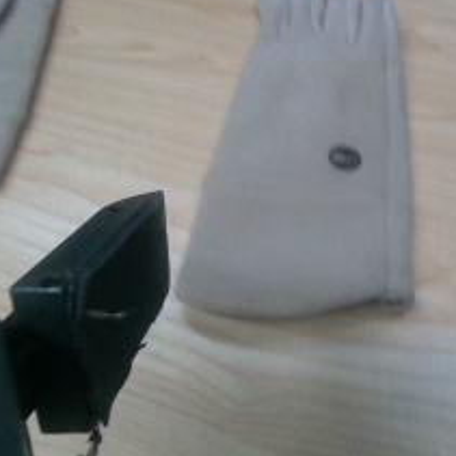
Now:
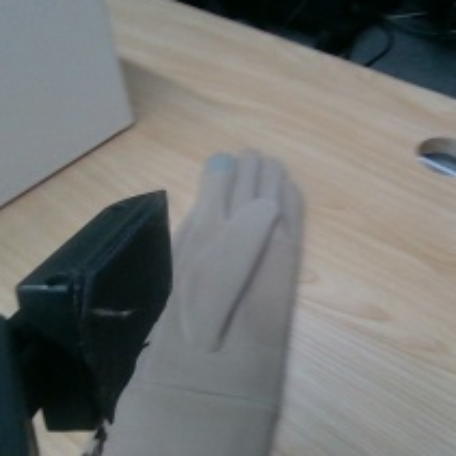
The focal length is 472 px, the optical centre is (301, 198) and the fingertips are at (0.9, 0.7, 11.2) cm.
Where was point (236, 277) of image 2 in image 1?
out of view
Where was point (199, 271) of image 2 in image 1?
out of view
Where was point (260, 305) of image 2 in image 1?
[6, 48]
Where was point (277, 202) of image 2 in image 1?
out of view
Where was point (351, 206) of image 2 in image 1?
out of view
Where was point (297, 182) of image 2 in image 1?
out of view
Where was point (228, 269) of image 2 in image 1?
out of view
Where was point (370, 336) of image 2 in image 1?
[132, 61]
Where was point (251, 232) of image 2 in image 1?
out of view
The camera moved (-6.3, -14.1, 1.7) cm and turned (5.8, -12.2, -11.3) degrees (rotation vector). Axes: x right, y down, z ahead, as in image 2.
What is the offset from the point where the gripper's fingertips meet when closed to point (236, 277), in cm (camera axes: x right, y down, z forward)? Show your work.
Same point in image 1: out of view, so can't triangulate
Depth ≈ 28.5 cm
Right of the camera = (x - centre x) * depth / focal length = (236 - 301) * 28.5 / 472 = -3.9 cm
Down from the camera = (y - centre y) * depth / focal length = (277 - 198) * 28.5 / 472 = 4.8 cm
From the fingertips = (right, down, depth) - fingertips = (-3.9, 4.8, 28.5) - (0.9, 0.7, 11.2) = (-4.8, 4.1, 17.3) cm
Would closing now pinch that exact spot? no
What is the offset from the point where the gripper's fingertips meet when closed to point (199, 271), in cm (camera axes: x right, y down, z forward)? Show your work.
Same point in image 1: out of view, so can't triangulate
Depth ≈ 29.6 cm
Right of the camera = (x - centre x) * depth / focal length = (199 - 301) * 29.6 / 472 = -6.4 cm
Down from the camera = (y - centre y) * depth / focal length = (271 - 198) * 29.6 / 472 = 4.6 cm
From the fingertips = (right, down, depth) - fingertips = (-6.4, 4.6, 29.6) - (0.9, 0.7, 11.2) = (-7.3, 3.9, 18.4) cm
Would closing now pinch that exact spot? no
